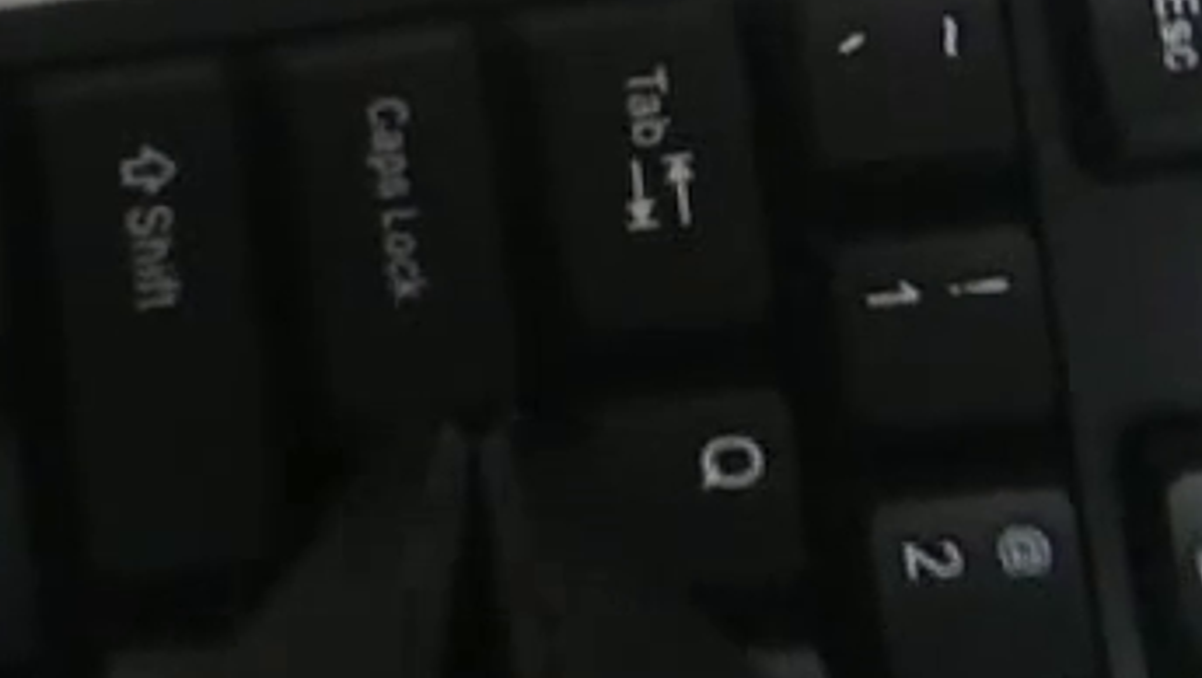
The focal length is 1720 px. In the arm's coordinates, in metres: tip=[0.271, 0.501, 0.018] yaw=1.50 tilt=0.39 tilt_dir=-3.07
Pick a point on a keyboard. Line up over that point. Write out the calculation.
Keyboard: at (980, 242)
Going straight down, the gripper lands at: (480, 567)
Gap right in the image ≈ 0.036 m
Gap up in the image ≈ 0.029 m
Image right, in the arm's axes = (cos(yaw), sin(yaw)) = (cos(1.50), sin(1.50)) = (0.071, 0.997)
Image up, in the arm's axes = (-sin(yaw), cos(yaw)) = (-0.997, 0.071)
Move = gap right × image right + gap up × image up = 0.036 × (0.071, 0.997) + 0.029 × (-0.997, 0.071) = (-0.026, 0.038) m
New position = tip + move = (0.271, 0.501) + (-0.026, 0.038) = (0.245, 0.539) m
Distance to move = √((-0.026)² + 0.038²) = 0.046 m
Lined up already (within 0.02 m)? 0.046 ≥ 0.02, so no
